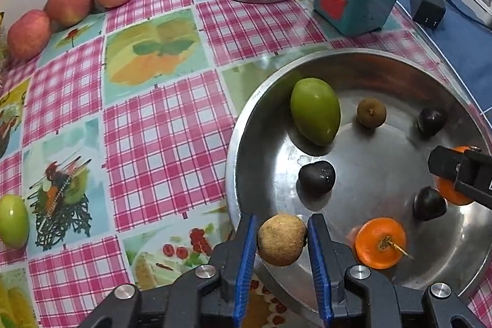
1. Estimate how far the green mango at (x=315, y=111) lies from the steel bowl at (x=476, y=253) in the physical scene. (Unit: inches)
Approx. 7.0in.
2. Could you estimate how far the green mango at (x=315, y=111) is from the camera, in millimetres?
Approx. 197mm.
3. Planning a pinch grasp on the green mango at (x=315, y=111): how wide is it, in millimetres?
Approx. 39mm.
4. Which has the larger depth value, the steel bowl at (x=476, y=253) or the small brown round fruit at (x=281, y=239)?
The steel bowl.
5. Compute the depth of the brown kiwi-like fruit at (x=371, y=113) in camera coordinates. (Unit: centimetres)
Approx. 21.2cm.
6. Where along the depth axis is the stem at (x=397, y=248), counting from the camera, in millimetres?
Approx. 156mm.
